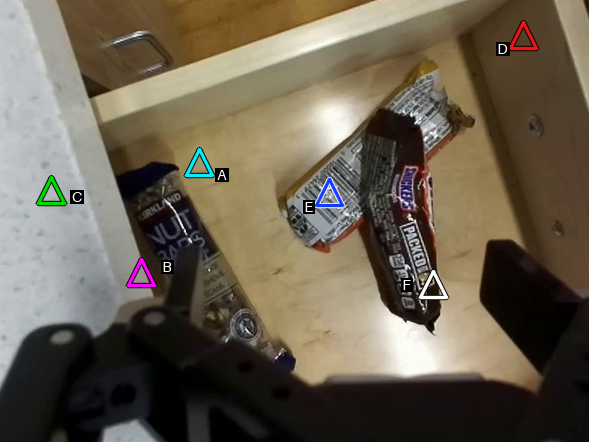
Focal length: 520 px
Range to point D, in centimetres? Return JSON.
{"value_cm": 26.7}
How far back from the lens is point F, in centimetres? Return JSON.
{"value_cm": 29.8}
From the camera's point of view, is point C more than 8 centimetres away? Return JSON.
{"value": true}
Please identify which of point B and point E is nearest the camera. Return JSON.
{"value": "point B"}
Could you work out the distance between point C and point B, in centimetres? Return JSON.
{"value_cm": 4.9}
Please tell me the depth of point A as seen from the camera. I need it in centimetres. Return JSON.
{"value_cm": 32.5}
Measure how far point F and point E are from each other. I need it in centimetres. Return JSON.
{"value_cm": 7.6}
